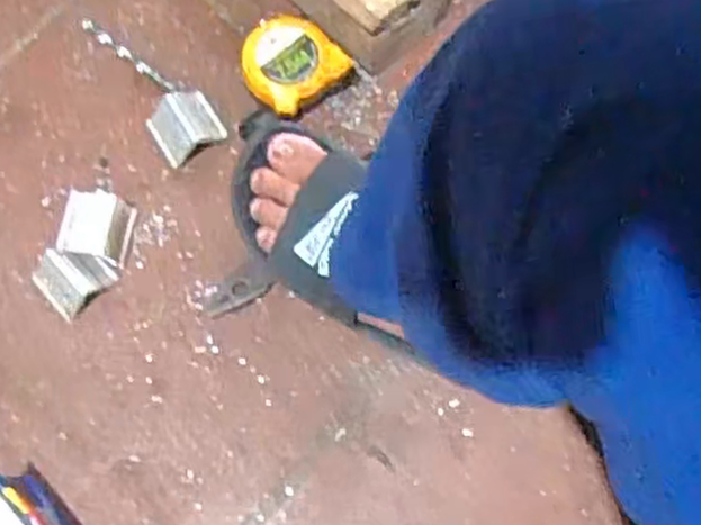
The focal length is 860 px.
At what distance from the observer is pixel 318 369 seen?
639 millimetres

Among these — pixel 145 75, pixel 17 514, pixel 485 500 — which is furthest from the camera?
pixel 145 75

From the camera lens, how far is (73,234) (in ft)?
2.076

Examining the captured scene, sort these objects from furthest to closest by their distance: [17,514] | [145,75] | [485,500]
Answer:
[145,75] → [485,500] → [17,514]

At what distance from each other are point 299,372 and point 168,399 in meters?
0.099

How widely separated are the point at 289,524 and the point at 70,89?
0.381 metres

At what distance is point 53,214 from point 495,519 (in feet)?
1.327

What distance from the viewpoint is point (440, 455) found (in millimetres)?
625

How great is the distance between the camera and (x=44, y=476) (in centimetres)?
61.6

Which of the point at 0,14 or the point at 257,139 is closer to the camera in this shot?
the point at 257,139

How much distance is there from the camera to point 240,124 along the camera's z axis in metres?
0.674

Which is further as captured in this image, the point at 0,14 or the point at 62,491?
the point at 0,14

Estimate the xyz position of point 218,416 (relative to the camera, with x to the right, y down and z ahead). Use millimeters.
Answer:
(-97, 113, 633)

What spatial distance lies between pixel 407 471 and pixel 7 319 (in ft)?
1.053

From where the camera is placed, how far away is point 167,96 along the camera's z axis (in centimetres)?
65.8

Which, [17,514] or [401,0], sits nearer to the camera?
[17,514]

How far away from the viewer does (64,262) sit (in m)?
0.631

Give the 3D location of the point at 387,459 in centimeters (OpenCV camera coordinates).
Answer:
(2.7, 14.3, 62.5)

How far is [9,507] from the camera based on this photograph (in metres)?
0.561

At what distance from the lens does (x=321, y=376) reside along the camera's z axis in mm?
638

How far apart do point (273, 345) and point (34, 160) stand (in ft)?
0.791

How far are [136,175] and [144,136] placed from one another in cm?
3.4

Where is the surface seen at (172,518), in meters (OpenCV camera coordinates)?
(-0.127, 0.183, 0.614)
